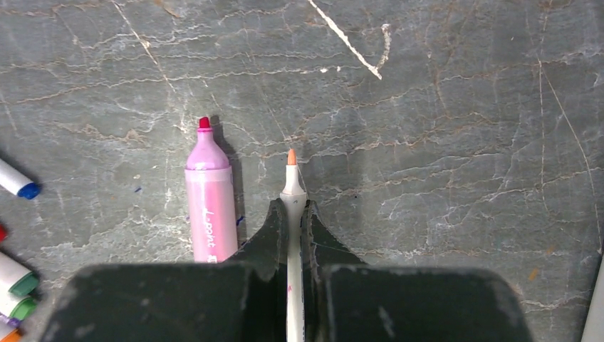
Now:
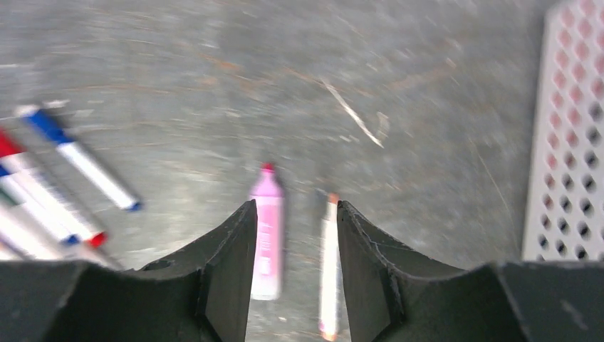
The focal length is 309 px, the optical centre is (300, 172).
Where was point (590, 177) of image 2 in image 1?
out of view
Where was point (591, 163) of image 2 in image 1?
out of view
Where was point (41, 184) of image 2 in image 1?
out of view
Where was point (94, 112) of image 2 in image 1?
out of view
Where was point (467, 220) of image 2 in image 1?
[520, 189]
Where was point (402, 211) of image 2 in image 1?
[417, 181]
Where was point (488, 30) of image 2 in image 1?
out of view
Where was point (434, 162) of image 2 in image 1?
[471, 101]
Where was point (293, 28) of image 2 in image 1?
out of view
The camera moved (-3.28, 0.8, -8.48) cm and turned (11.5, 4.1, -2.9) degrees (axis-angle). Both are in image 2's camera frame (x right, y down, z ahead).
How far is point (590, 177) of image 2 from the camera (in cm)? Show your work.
Same point in image 1: out of view, so can't triangulate
Estimated depth: about 18.7 cm
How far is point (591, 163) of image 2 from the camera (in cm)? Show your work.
Same point in image 1: out of view, so can't triangulate
Estimated depth: about 18.7 cm
